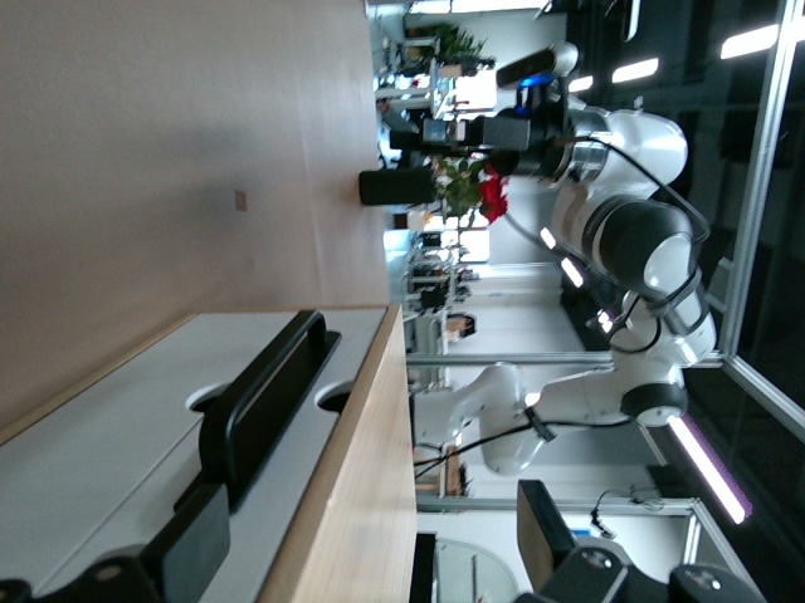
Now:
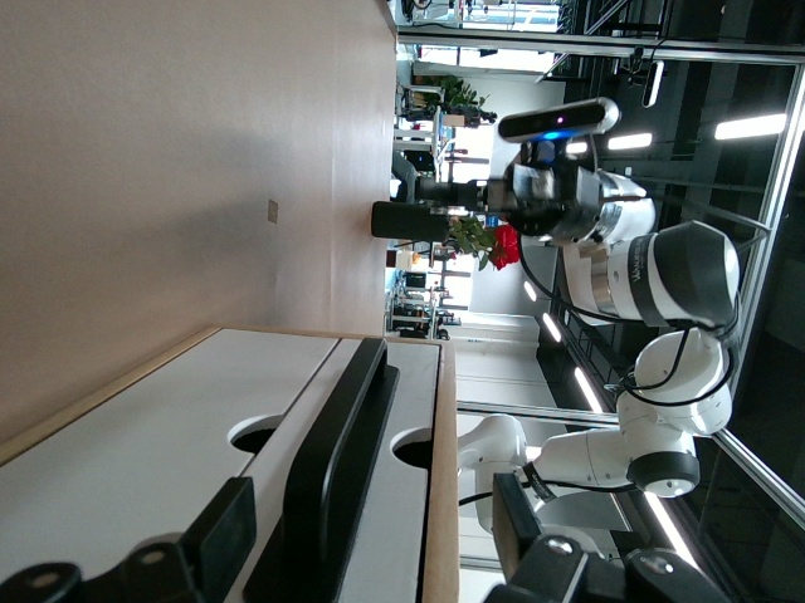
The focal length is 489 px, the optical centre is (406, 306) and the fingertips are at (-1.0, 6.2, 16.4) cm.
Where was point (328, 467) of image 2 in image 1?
[231, 414]
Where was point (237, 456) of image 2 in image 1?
[191, 417]
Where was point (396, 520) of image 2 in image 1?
[301, 452]
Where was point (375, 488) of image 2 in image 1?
[291, 430]
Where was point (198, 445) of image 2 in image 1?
[161, 412]
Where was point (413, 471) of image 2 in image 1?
[326, 415]
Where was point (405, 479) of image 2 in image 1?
[318, 422]
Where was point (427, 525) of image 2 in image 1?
[323, 454]
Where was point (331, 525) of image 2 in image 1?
[239, 457]
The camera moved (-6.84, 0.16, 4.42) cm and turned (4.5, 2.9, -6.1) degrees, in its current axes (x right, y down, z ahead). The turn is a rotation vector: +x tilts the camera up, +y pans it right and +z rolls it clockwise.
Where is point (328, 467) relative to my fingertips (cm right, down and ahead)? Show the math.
Same point in image 1: (231, 414)
Lens distortion: small
Without the rotation = (231, 414) rotated by (-4.5, -2.9, 6.1) degrees = (186, 436)
Disparity in x = 186 − 328 = -142 px
Pixels from centre = 186 − 406 = -220 px
Depth = (focal length × move right − pixels from centre × move ahead) / disparity = (489 × (-6.84) − (-220) × 4.42) / (-142) = (-3344.76 − (-972.4)) / (-142) = -2372.36 / (-142) = 16.7 cm
Right of the camera = (x − centre x) × depth / focal length = (328 − 406) × 16.7 / 489 = -2.7 cm
Down from the camera = (y − centre y) × depth / focal length = (467 − 306) × 16.7 / 489 = 5.5 cm
From the fingertips = (right, down, depth) − fingertips = (-2.7, 5.5, 16.7) − (-1.0, 6.2, 16.4) = (-1.7, -0.7, 0.3) cm
Between the fingers? yes
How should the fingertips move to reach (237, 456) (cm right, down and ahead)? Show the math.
Same point in image 1: (191, 417)
Lens distortion: small
Without the rotation = (191, 417) rotated by (-4.5, -2.9, 6.1) degrees = (143, 435)
Disparity in x = 143 − 237 = -94 px
Pixels from centre = 143 − 406 = -263 px
Depth = (focal length × move right − pixels from centre × move ahead) / disparity = (489 × (-6.84) − (-263) × 4.42) / (-94) = (-3344.76 − (-1162.46)) / (-94) = -2182.3 / (-94) = 23.2 cm
Right of the camera = (x − centre x) × depth / focal length = (237 − 406) × 23.2 / 489 = -8.0 cm
Down from the camera = (y − centre y) × depth / focal length = (456 − 306) × 23.2 / 489 = 7.1 cm
From the fingertips = (right, down, depth) − fingertips = (-8.0, 7.1, 23.2) − (-1.0, 6.2, 16.4) = (-7.0, 0.9, 6.8) cm
Between the fingers? no
